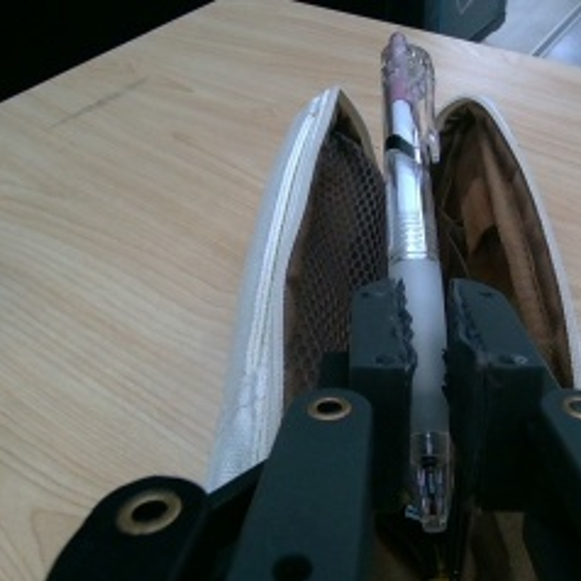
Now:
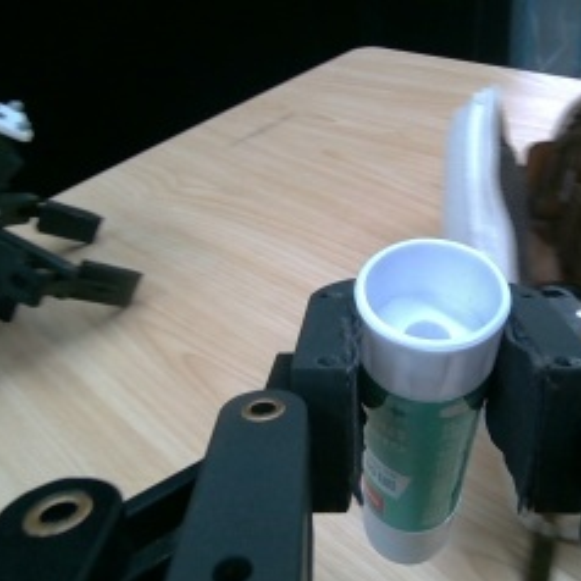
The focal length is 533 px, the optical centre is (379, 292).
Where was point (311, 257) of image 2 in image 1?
[138, 287]
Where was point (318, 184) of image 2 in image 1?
[161, 180]
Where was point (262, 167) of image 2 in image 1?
[94, 154]
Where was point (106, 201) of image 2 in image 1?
out of view
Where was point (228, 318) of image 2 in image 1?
[18, 381]
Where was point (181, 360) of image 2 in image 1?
out of view
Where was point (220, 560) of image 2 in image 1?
on the gripper
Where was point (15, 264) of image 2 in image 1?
out of view
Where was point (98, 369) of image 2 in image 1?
out of view
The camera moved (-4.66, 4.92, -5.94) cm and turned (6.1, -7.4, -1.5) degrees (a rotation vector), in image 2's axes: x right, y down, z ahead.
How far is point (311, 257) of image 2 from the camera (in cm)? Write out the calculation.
Match in image 1: (138, 287)
Lens distortion: small
Without the rotation = (138, 287) rotated by (-6.1, 7.4, 1.5) degrees = (216, 338)
Shift in x = 216 - 311 = -95 px
Pixels from centre = 216 - 379 = -163 px
Depth = (focal length * move right - pixels from centre * move ahead) / shift = (533 * (-4.66) - (-163) * (-5.94)) / (-95) = (-2483.78 - 968.22) / (-95) = -3452 / (-95) = 36.3 cm
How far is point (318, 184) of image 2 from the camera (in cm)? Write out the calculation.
Match in image 1: (161, 180)
Lens distortion: small
Without the rotation = (161, 180) rotated by (-6.1, 7.4, 1.5) degrees = (243, 237)
Shift in x = 243 - 318 = -75 px
Pixels from centre = 243 - 379 = -136 px
Depth = (focal length * move right - pixels from centre * move ahead) / shift = (533 * (-4.66) - (-136) * (-5.94)) / (-75) = (-2483.78 - 807.84) / (-75) = -3291.62 / (-75) = 43.9 cm
